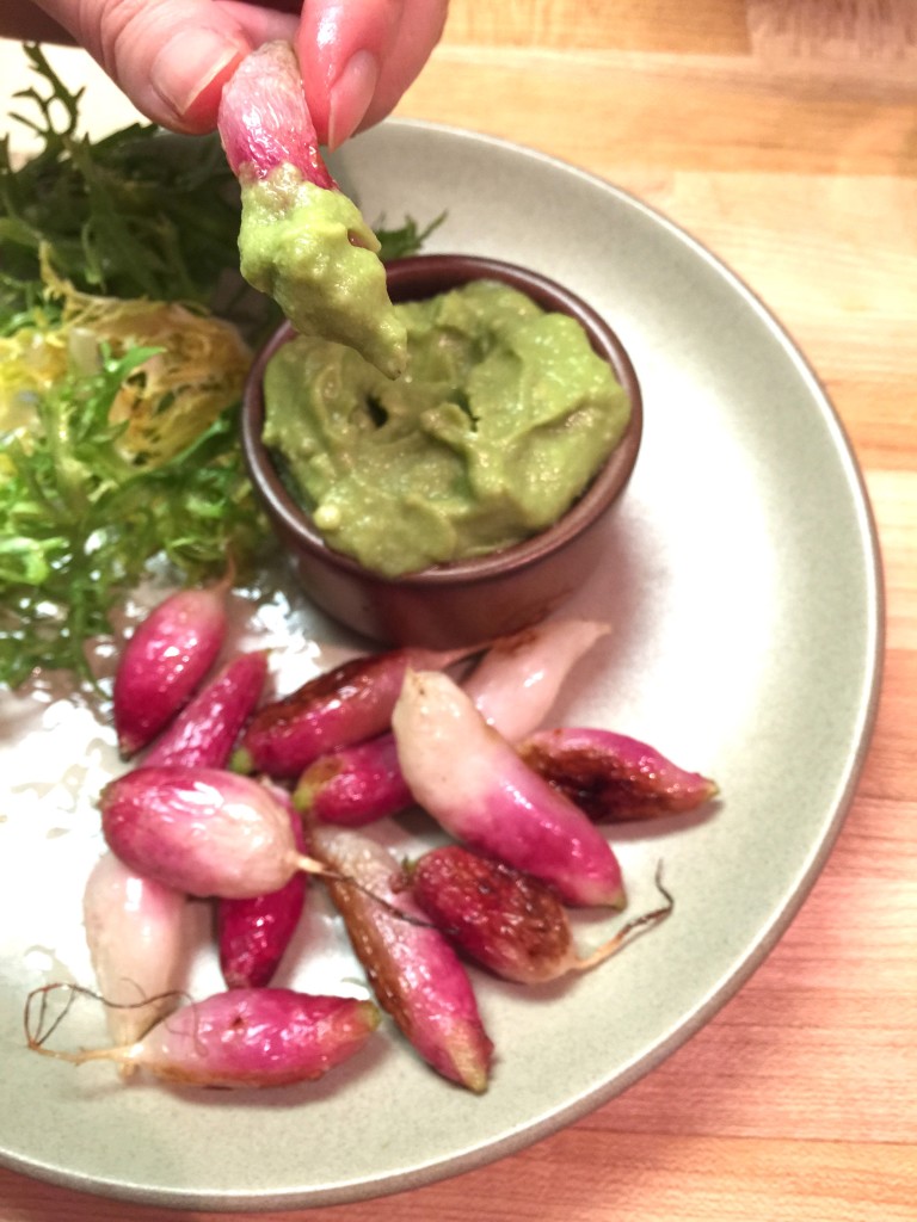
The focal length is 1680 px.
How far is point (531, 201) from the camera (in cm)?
41.0
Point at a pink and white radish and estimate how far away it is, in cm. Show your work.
Position in the image: (237, 1038)
Edges: (31, 1047), (375, 1026)
Size in pixels = √((375 - 31)² + (1047 - 1026)²) = 345 px
True size ≈ 6.1 cm
Depth = focal length × true size / size in pixels = 1680 × 6.1 / 345 = 29.7 cm
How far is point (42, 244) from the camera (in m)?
0.372
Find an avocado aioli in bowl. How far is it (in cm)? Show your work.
Position in the image: (447, 430)
Edges: (282, 467), (619, 387)
Size in pixels = √((619 - 282)² + (467 - 387)²) = 346 px
True size ≈ 6.7 cm
Depth = focal length × true size / size in pixels = 1680 × 6.7 / 346 = 32.5 cm
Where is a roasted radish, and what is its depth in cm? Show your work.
Position in the image: (405, 960)
Edges: (328, 827), (482, 1088)
Size in pixels = √((482 - 328)² + (1088 - 827)²) = 303 px
True size ≈ 5.5 cm
Depth = focal length × true size / size in pixels = 1680 × 5.5 / 303 = 30.5 cm
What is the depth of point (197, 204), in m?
0.382
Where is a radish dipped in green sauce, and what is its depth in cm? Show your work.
Position in the image: (302, 215)
Edges: (241, 63), (386, 376)
Size in pixels = √((386 - 241)² + (376 - 63)²) = 345 px
True size ≈ 5.7 cm
Depth = focal length × true size / size in pixels = 1680 × 5.7 / 345 = 27.8 cm
